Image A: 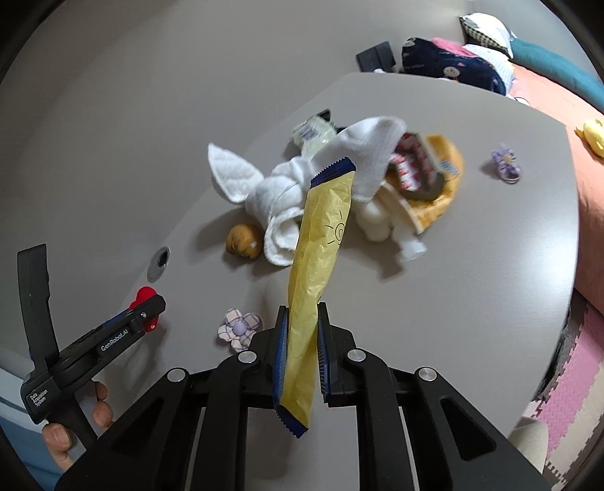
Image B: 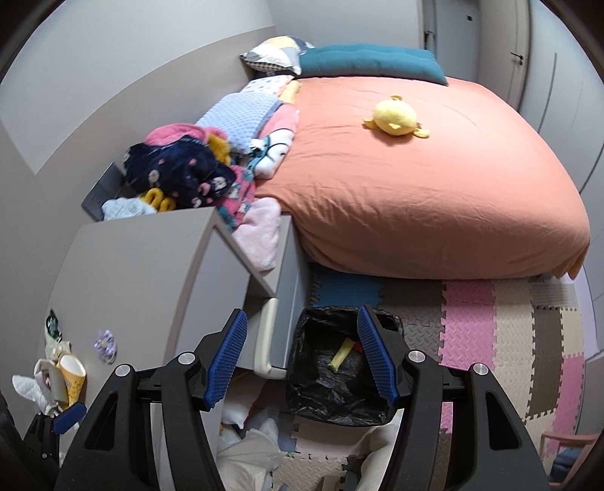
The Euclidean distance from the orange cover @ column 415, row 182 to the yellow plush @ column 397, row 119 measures 285 mm.
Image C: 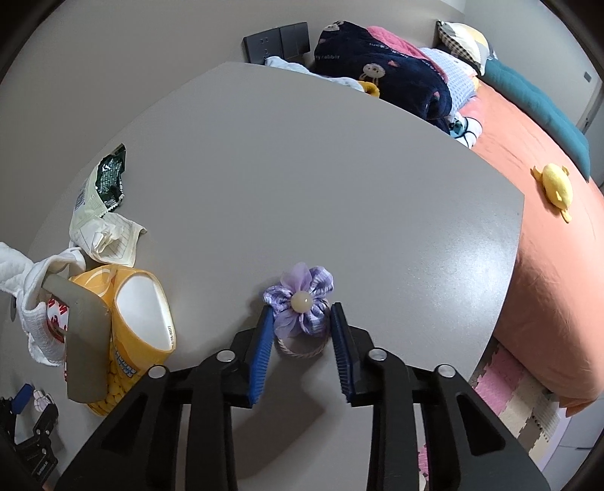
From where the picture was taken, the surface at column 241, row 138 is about 195 mm away.
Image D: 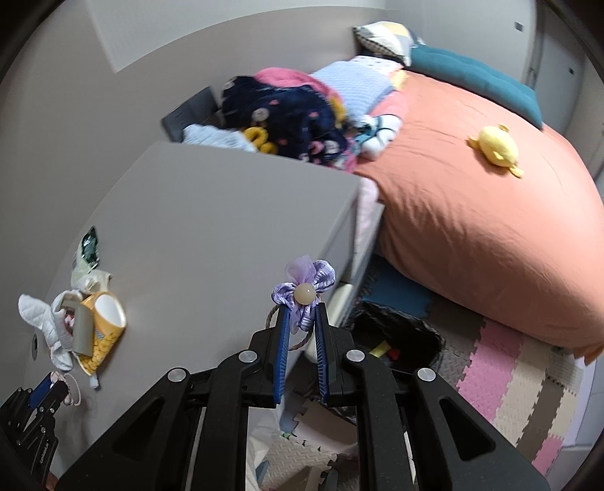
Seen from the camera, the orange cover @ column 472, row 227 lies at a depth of 547 mm.
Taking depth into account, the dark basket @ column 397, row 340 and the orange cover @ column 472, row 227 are 475 mm apart.
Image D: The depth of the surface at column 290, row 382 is 830 mm.
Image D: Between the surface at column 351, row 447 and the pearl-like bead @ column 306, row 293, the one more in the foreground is the pearl-like bead @ column 306, row 293.
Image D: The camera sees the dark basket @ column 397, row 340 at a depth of 760 mm.
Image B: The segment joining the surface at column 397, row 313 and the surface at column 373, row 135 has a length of 731 mm.
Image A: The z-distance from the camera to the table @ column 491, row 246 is 151 mm.
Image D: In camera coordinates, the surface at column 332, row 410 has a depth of 566 mm.
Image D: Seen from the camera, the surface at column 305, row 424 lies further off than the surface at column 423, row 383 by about 666 mm.
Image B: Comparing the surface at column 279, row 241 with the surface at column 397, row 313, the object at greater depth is the surface at column 397, row 313.
